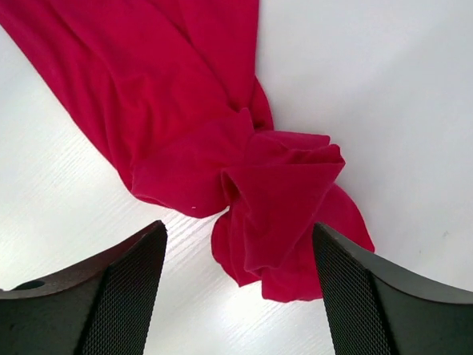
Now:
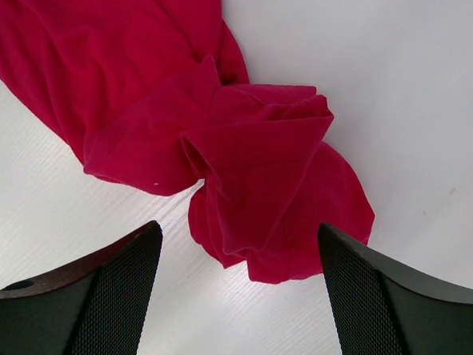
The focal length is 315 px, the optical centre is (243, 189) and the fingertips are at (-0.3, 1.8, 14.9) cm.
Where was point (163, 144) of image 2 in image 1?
[205, 176]
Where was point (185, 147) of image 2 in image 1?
[223, 179]
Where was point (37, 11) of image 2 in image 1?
[104, 59]
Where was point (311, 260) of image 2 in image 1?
[317, 284]
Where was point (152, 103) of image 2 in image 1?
[195, 141]
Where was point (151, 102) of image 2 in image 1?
[194, 139]
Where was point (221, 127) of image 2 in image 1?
[254, 167]
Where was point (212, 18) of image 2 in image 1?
[246, 74]
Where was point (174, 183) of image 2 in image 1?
[208, 208]
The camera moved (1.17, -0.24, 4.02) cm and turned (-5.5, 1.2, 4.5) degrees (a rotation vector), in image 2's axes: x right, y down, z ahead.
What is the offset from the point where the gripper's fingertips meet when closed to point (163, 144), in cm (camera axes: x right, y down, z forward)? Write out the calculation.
In image 1: (205, 176)
Lens distortion: small
With the camera's turn undone = (205, 176) rotated by (5.5, -1.2, -4.5) degrees = (196, 149)
Disparity in x = 196 - 163 = 33 px
Pixels from centre = 196 - 243 = -47 px
Depth = (focal length × move right - pixels from centre × move ahead) / disparity = (315 × 1.17 - (-47) × 4.02) / 33 = (368.55 - (-188.94)) / 33 = 557.49 / 33 = 16.9 cm
Right of the camera = (x - centre x) × depth / focal length = (163 - 243) × 16.9 / 315 = -4.3 cm
Down from the camera = (y - centre y) × depth / focal length = (144 - 189) × 16.9 / 315 = -2.4 cm
Offset = (right, down, depth) - fingertips = (-4.3, -2.4, 16.9) - (-0.3, 1.8, 14.9) = (-4.0, -4.2, 2.0) cm
Between the fingers? no
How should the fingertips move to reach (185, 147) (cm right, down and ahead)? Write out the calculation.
In image 1: (223, 179)
Lens distortion: small
With the camera's turn undone = (223, 179) rotated by (5.5, -1.2, -4.5) degrees = (214, 150)
Disparity in x = 214 - 185 = 29 px
Pixels from centre = 214 - 243 = -29 px
Depth = (focal length × move right - pixels from centre × move ahead) / disparity = (315 × 1.17 - (-29) × 4.02) / 29 = (368.55 - (-116.58)) / 29 = 485.13 / 29 = 16.7 cm
Right of the camera = (x - centre x) × depth / focal length = (185 - 243) × 16.7 / 315 = -3.1 cm
Down from the camera = (y - centre y) × depth / focal length = (147 - 189) × 16.7 / 315 = -2.2 cm
Offset = (right, down, depth) - fingertips = (-3.1, -2.2, 16.7) - (-0.3, 1.8, 14.9) = (-2.8, -4.0, 1.8) cm
Between the fingers? no
